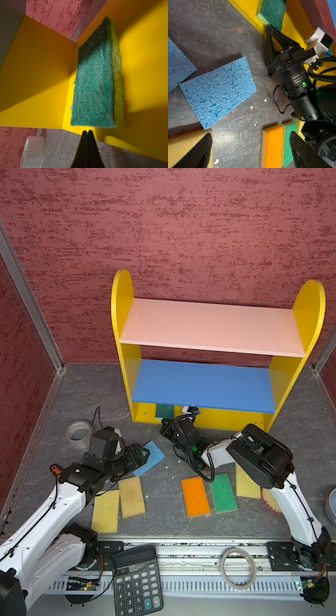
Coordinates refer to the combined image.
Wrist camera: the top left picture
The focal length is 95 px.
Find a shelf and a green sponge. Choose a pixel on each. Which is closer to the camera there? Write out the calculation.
Shelf: at (164, 65), depth ~ 6.5 cm
Green sponge: at (94, 87), depth ~ 9.6 cm
Comparison: 6.5 < 9.6
Closer: shelf
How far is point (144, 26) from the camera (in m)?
0.08
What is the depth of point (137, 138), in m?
0.07
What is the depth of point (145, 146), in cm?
6.3
